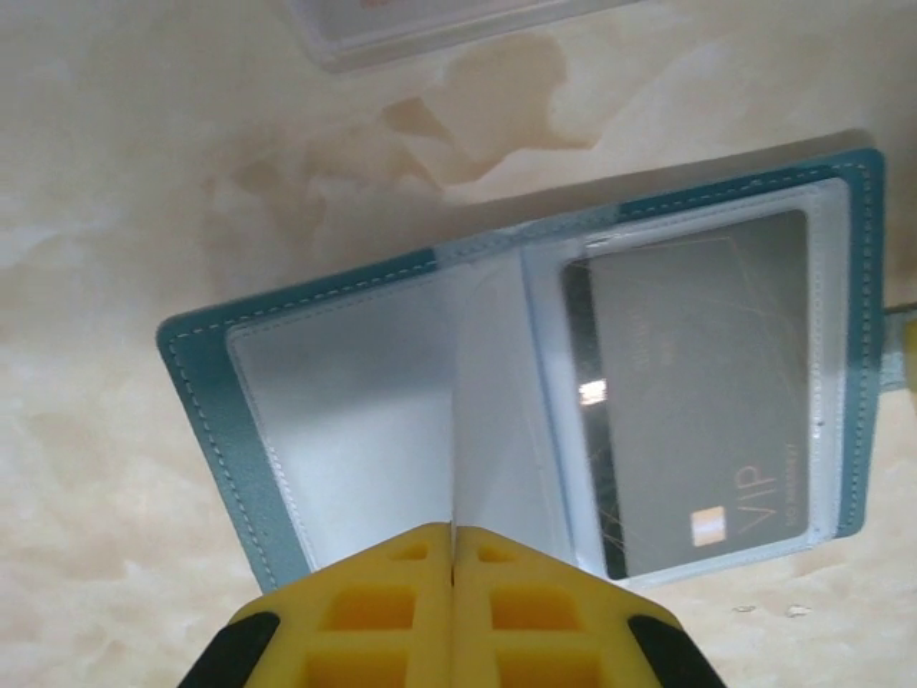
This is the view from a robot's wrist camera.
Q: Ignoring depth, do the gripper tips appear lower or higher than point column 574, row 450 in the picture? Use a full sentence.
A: The gripper tips are lower in the picture.
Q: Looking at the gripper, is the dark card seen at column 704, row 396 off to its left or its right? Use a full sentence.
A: Relative to my fingers, the dark card seen at column 704, row 396 is on my right.
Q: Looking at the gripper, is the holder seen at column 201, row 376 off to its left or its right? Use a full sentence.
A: Relative to my fingers, the holder seen at column 201, row 376 is on my left.
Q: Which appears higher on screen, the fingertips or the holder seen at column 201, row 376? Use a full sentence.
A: In the photo, the holder seen at column 201, row 376 appears higher than the fingertips.
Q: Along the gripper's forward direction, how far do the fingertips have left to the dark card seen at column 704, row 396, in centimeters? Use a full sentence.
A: The along-axis distance from the fingertips to the dark card seen at column 704, row 396 works out to 4.7 cm.
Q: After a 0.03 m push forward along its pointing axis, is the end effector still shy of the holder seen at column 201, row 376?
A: yep
